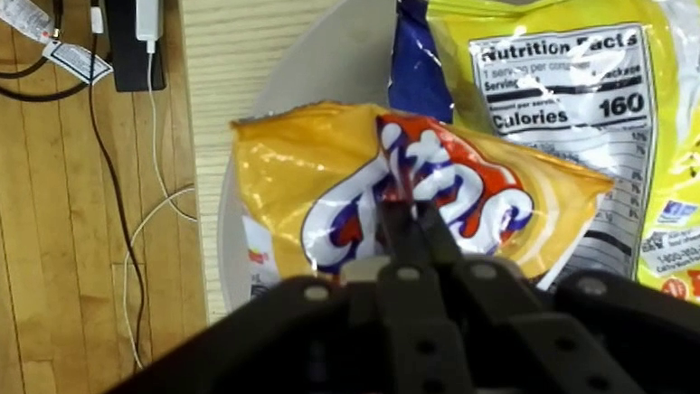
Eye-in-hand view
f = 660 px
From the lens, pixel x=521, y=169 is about 174 mm away.
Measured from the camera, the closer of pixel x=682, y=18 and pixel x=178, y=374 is pixel x=178, y=374.
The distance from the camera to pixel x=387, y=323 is 106 mm.
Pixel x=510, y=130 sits 192 mm from the camera.
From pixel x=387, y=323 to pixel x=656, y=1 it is 134 mm.
